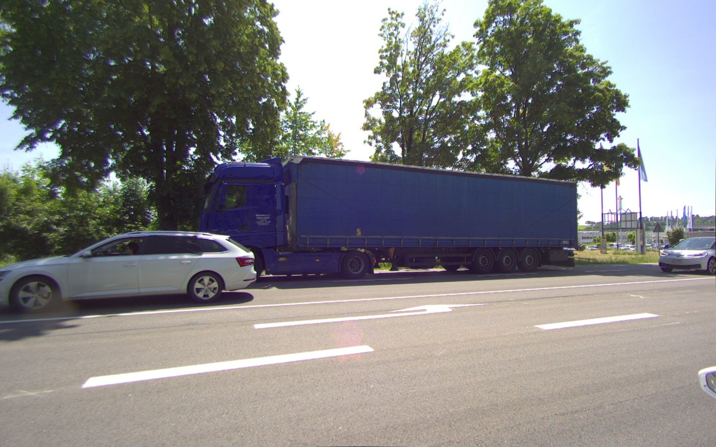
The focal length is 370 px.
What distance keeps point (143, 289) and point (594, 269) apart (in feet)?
54.5

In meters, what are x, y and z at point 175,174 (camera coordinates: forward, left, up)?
(15.84, 7.98, 2.14)

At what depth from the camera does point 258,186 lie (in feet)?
45.4

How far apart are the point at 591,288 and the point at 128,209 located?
73.7 feet

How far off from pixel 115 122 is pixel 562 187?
19.5 m

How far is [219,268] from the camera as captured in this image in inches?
308

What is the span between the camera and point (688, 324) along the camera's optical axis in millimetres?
6090

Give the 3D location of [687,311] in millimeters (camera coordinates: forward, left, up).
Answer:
(7108, -6320, -1589)

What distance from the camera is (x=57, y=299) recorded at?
304 inches

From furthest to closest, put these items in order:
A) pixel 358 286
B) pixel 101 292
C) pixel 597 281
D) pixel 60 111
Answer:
1. pixel 60 111
2. pixel 597 281
3. pixel 358 286
4. pixel 101 292

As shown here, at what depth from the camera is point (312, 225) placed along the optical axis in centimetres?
1223

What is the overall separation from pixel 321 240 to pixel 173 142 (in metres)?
8.24

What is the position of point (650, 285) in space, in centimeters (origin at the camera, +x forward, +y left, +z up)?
(1054, -832, -165)

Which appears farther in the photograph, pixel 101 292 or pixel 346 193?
pixel 346 193

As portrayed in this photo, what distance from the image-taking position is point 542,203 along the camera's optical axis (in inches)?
655

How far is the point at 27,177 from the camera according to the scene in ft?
56.2

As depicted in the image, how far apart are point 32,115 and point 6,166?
776 centimetres

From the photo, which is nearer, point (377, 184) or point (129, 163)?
point (377, 184)

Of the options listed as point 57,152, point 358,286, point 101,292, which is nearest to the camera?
point 101,292

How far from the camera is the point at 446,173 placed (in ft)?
47.7

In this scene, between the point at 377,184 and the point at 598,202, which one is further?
the point at 598,202

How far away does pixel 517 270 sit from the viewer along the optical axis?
15.0 m

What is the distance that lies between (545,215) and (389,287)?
1040 cm
